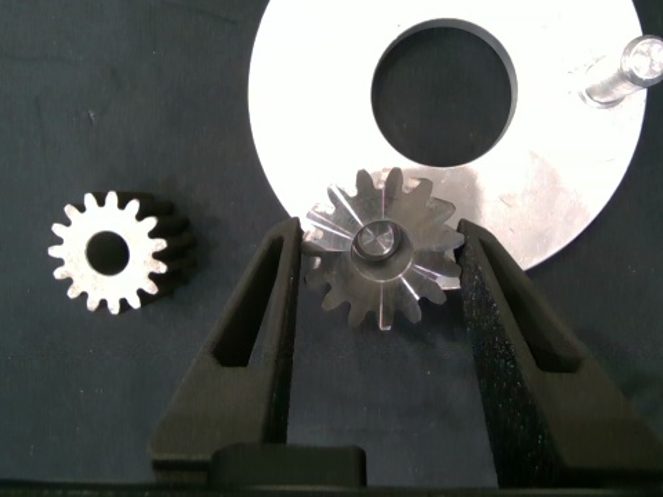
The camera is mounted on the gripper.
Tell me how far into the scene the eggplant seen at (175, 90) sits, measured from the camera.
This photo doesn't show any eggplant.
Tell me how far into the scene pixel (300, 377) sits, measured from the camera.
Pixel (300, 377) sits about 7.0 in away.
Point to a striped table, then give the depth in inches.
This photo doesn't show any striped table.
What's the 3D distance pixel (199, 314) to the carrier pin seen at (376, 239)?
About 3.6 in apart.
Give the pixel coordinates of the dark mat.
(8, 111)
